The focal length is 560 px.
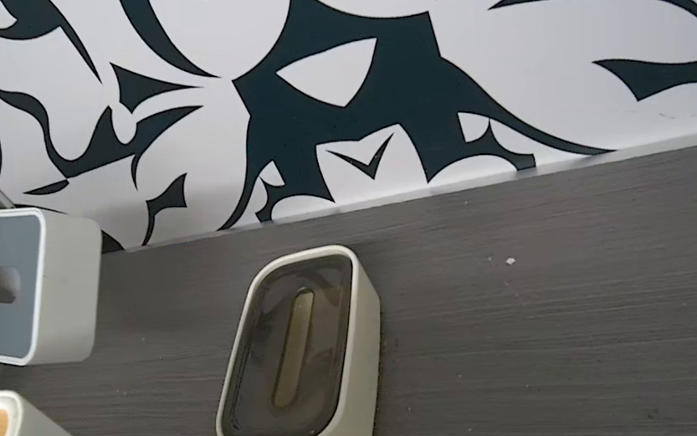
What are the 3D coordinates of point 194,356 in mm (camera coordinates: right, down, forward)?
(-178, 149, 622)

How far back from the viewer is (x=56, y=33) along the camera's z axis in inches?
25.27

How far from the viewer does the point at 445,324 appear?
0.519 meters

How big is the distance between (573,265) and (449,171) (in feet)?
0.645

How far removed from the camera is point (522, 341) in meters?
0.475

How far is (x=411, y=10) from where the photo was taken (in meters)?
0.559

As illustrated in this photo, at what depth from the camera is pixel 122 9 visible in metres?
0.608

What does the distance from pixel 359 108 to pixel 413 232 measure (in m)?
0.142

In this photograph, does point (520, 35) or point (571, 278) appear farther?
point (520, 35)

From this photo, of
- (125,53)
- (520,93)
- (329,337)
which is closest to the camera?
(329,337)

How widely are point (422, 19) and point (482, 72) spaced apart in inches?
3.14

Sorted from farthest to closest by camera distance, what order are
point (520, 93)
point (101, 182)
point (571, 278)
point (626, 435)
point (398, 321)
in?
point (101, 182)
point (520, 93)
point (398, 321)
point (571, 278)
point (626, 435)

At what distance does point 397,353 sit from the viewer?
20.29 inches

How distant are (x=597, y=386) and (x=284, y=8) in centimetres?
42.8

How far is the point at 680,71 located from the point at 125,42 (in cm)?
56.5

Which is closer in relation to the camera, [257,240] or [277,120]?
[277,120]

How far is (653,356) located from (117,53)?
1.983 ft

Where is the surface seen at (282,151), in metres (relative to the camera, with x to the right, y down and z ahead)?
(-0.085, -0.073, 0.695)

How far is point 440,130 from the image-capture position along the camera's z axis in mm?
637

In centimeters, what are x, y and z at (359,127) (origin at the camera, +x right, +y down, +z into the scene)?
(0.9, -9.4, 65.4)

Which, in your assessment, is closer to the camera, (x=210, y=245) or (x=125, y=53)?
(x=125, y=53)

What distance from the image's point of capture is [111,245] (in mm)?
885

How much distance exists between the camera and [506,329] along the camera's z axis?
0.490 meters
